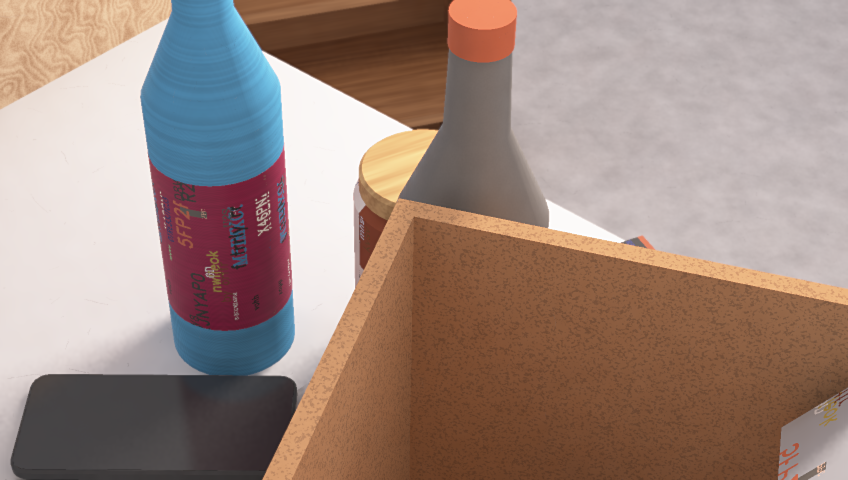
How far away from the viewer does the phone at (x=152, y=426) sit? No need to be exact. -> Approximately 825 millimetres.
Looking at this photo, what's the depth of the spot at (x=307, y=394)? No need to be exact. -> Approximately 561 millimetres.
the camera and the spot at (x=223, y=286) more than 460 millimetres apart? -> Yes.
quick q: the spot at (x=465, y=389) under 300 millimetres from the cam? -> No.
